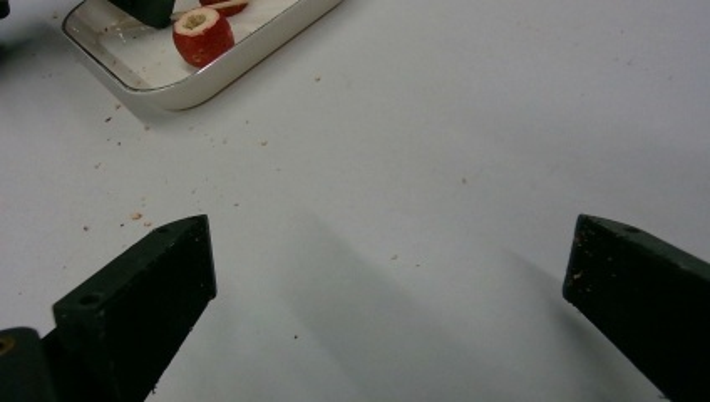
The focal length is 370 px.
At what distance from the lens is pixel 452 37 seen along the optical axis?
0.178 m

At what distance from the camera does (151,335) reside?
0.063 m

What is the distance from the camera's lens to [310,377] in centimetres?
10.4

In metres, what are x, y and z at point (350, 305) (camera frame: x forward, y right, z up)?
(0.114, -0.001, -0.033)

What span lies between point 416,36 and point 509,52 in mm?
47

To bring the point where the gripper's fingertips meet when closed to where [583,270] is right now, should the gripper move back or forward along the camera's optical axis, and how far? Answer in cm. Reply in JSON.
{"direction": "back", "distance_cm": 3.2}

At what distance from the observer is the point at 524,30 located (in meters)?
0.170

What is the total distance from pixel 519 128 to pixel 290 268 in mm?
101

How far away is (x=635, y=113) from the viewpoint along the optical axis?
0.133 metres

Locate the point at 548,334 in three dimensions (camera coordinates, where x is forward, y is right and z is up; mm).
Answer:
(99, 53, -36)

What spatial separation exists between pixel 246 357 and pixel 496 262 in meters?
0.082

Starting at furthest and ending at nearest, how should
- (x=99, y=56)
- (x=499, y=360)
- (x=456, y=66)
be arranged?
(x=99, y=56), (x=456, y=66), (x=499, y=360)

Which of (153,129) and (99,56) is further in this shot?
(99,56)

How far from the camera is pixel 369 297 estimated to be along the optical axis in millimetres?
114

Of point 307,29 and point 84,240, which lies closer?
point 84,240

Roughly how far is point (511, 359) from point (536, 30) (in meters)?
0.148

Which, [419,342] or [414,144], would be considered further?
[414,144]

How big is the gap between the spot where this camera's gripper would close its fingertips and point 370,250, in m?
0.015

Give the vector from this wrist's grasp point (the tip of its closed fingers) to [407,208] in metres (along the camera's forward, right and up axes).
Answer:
(0.017, 0.010, 0.004)

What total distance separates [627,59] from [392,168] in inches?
4.24

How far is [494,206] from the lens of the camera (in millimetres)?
123

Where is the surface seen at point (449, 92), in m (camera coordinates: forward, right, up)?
(0.157, 0.041, 0.046)

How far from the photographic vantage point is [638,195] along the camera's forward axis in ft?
0.379

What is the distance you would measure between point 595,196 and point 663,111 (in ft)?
0.157

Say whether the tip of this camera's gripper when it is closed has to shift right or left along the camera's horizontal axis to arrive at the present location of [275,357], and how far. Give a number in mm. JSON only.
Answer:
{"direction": "left", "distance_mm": 33}

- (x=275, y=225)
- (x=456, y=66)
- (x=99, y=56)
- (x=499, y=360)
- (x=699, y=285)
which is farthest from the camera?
(x=99, y=56)

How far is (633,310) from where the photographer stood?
70 mm
